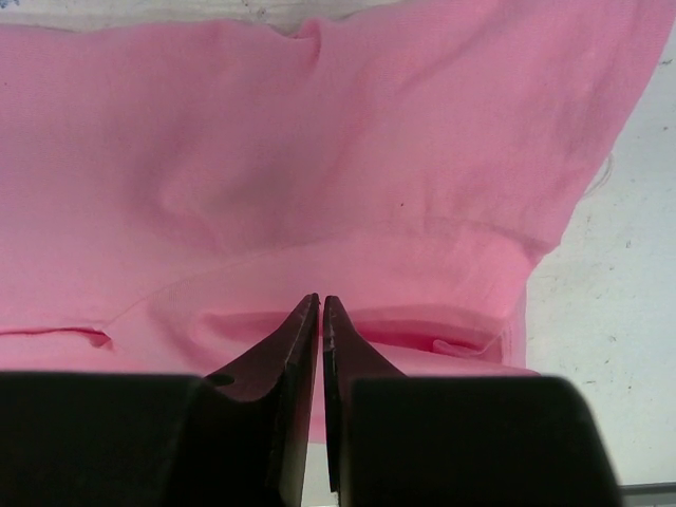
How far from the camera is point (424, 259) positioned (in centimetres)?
17.7

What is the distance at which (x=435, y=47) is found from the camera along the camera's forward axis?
13.6 centimetres

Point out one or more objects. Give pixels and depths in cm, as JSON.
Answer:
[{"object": "pink cloth", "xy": [316, 157], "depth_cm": 15.4}]

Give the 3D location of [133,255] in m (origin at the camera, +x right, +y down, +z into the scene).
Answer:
(-0.084, -0.002, 0.168)

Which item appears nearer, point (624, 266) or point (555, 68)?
point (555, 68)

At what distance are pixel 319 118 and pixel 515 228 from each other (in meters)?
0.089

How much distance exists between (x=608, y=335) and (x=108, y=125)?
0.892 feet

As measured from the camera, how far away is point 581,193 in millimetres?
164

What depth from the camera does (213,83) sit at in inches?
5.64

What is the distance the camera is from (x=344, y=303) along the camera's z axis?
0.621 feet

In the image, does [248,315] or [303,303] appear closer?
[303,303]

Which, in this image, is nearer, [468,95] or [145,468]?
[145,468]

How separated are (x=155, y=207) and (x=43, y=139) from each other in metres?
0.043

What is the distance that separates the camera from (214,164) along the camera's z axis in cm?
15.4

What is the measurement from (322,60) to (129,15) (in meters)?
0.068

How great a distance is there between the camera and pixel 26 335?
196mm

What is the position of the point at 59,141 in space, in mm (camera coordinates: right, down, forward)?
(-99, -42, 146)

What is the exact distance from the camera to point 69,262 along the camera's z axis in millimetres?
168
